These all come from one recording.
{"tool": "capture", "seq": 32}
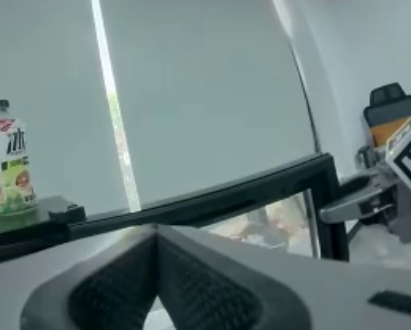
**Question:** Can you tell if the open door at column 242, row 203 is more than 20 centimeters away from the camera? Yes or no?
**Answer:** yes

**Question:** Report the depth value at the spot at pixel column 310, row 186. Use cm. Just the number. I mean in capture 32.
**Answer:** 37.4

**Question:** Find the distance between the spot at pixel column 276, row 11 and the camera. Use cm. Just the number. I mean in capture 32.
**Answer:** 198.3

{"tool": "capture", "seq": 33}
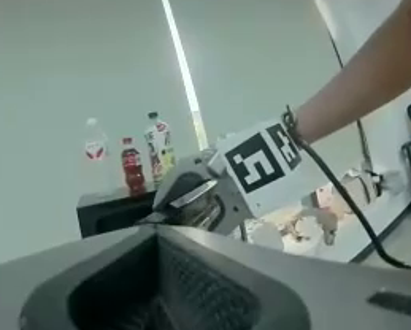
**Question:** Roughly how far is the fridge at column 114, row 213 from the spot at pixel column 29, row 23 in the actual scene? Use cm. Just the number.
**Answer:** 133.1

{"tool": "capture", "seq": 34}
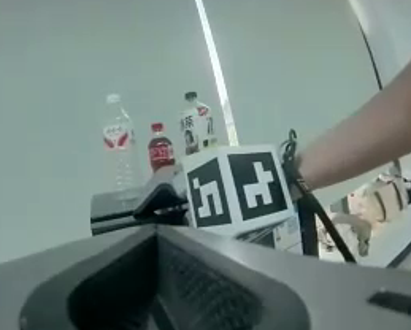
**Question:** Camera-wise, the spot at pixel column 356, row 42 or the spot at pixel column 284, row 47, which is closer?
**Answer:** spot at pixel column 284, row 47

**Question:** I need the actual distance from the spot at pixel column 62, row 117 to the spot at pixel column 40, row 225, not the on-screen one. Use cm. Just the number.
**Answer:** 51.5

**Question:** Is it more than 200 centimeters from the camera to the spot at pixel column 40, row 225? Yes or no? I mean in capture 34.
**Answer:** no

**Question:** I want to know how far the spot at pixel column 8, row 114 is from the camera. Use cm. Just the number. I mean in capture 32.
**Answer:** 36.6

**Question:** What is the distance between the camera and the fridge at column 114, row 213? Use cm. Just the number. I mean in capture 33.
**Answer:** 53.9

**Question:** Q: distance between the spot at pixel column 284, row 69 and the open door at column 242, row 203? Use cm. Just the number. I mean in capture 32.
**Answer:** 191.8

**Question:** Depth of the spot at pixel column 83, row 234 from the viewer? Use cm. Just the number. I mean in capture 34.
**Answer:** 101.5

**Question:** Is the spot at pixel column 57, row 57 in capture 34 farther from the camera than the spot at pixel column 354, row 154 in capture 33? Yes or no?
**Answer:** no

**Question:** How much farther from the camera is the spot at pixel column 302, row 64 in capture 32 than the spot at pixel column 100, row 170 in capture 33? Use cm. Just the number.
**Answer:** 140.7

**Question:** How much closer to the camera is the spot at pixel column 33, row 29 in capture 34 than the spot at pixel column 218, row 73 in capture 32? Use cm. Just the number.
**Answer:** 58.5

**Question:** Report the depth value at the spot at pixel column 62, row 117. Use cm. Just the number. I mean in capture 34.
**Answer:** 96.5

